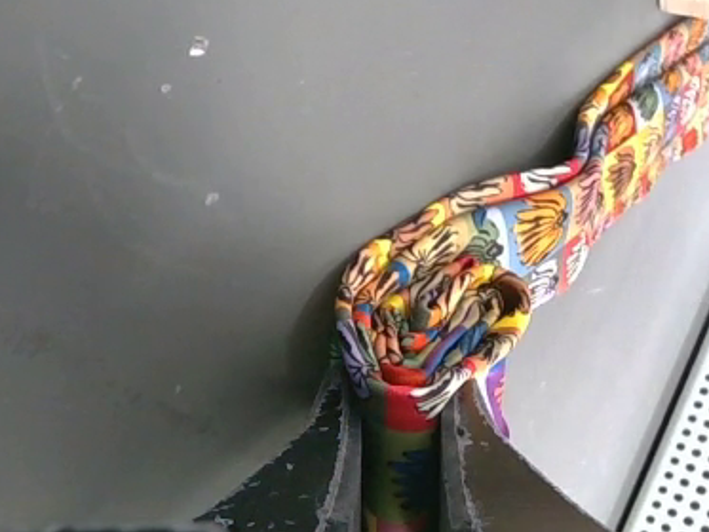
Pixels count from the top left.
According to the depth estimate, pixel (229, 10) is 106 mm from the camera.
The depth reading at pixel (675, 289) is 422 mm.
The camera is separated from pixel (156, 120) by 102 mm.
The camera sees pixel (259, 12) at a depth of 110 mm.
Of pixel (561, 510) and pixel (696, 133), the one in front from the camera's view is pixel (561, 510).
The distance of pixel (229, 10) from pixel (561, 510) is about 78 mm.
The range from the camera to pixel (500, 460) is 93 mm.
